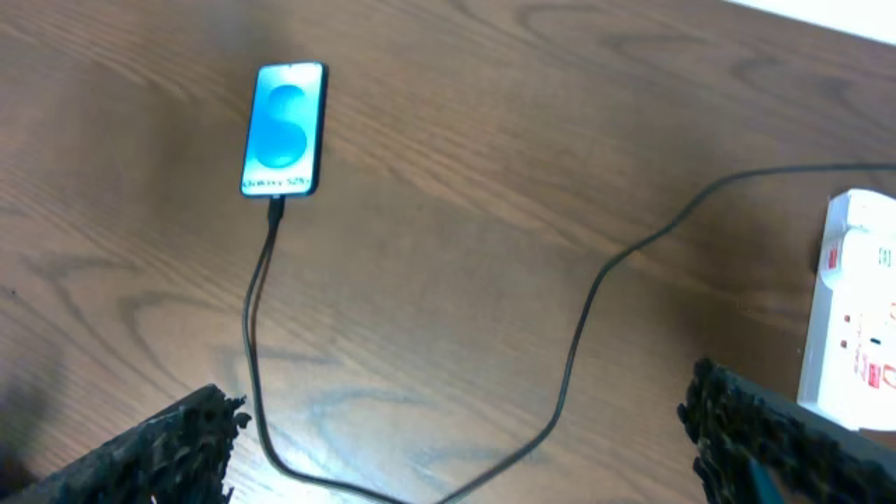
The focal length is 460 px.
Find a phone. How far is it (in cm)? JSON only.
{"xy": [282, 167], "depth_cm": 45.2}
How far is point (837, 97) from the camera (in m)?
0.461
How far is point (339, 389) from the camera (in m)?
0.393
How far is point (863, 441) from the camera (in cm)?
6.2
